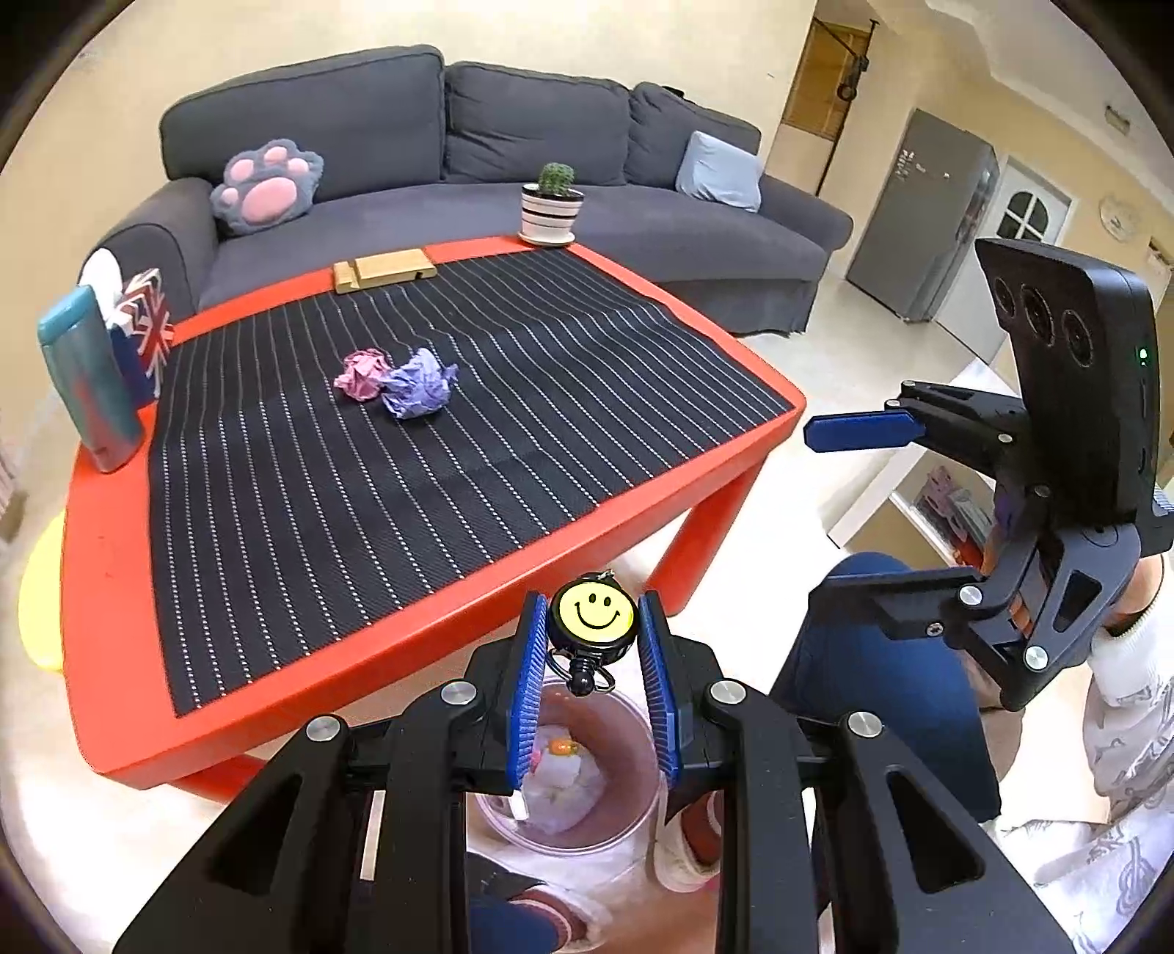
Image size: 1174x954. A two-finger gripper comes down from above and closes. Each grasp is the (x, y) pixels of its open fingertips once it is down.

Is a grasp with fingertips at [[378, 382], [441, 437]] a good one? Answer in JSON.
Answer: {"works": false, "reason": "blocked"}

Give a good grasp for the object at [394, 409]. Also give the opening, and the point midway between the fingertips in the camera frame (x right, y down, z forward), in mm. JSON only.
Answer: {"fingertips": [[376, 419], [463, 368]], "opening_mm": 90, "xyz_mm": [-131, -81, 326]}

